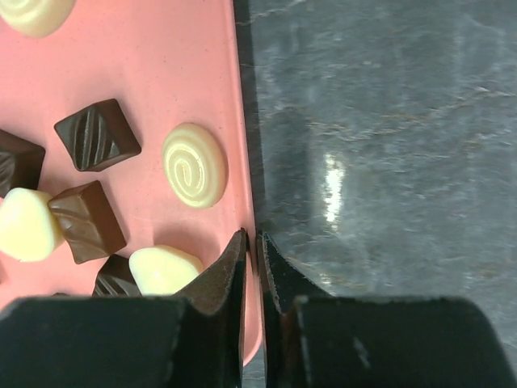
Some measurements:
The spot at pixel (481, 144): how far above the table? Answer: Measured up from the table, the spot at pixel (481, 144) is at 0.0in.
